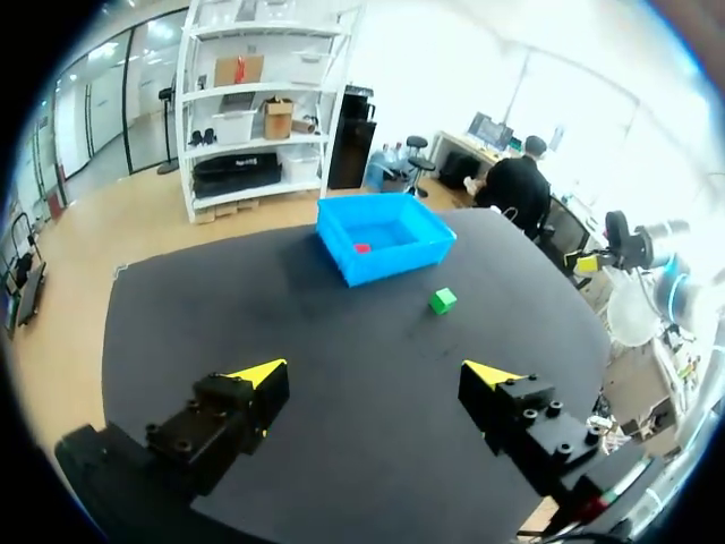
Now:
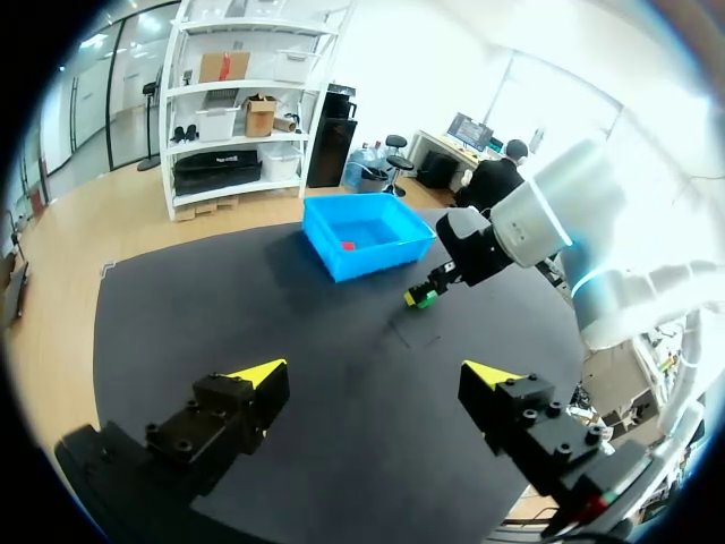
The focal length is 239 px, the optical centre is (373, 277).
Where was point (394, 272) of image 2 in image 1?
[412, 275]
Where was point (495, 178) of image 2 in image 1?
[515, 176]
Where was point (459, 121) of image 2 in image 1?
[479, 121]
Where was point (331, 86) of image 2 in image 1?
[348, 87]
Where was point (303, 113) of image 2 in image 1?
[321, 115]
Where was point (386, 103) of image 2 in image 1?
[405, 104]
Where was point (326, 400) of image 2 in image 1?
[333, 405]
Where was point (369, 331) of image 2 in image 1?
[381, 335]
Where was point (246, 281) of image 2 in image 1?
[258, 283]
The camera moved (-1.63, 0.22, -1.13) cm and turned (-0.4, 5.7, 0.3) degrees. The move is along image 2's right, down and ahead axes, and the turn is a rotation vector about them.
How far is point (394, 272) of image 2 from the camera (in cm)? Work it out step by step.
Same point in image 1: (412, 275)
Lens distortion: small
Without the rotation = (412, 275) rotated by (0.4, -5.7, -0.3) degrees = (388, 273)
Disparity in x = 388 - 394 = -6 px, too small to triangulate
Depth: about 46.5 cm
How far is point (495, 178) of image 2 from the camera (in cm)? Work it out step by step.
Same point in image 1: (515, 176)
Lens distortion: too large to triangulate
Depth: about 161.8 cm
